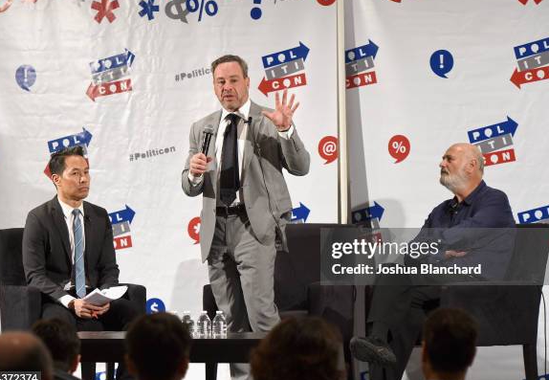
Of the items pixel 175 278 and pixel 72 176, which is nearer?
pixel 72 176

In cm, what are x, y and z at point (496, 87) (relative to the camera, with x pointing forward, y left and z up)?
(1100, -152, 70)

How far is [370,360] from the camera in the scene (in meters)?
7.85

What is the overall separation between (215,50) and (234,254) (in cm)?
296

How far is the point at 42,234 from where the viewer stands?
8737mm

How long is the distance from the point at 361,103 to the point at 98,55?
1.87 metres

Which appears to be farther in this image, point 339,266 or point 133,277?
point 133,277

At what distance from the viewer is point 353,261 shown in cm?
863

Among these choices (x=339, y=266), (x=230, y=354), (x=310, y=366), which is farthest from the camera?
(x=339, y=266)

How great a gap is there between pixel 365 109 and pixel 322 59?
0.45 metres

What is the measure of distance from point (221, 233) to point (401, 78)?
285cm

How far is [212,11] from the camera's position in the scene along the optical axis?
36.8 ft

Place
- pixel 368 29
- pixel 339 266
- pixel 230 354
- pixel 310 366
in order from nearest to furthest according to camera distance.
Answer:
pixel 310 366, pixel 230 354, pixel 339 266, pixel 368 29

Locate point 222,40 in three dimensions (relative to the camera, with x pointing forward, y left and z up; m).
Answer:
(11.20, 0.36, 1.04)

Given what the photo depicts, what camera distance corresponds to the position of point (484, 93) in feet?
36.1

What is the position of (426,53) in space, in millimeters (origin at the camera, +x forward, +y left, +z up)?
(11043, -1044, 942)

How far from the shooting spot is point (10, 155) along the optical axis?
436 inches

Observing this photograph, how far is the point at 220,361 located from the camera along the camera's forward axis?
23.5 feet

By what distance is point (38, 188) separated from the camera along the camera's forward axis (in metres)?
11.1

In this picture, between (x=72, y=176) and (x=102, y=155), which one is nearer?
(x=72, y=176)

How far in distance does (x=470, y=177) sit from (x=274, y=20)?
2209mm

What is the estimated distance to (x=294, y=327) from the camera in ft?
11.7

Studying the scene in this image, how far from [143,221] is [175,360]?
289 inches
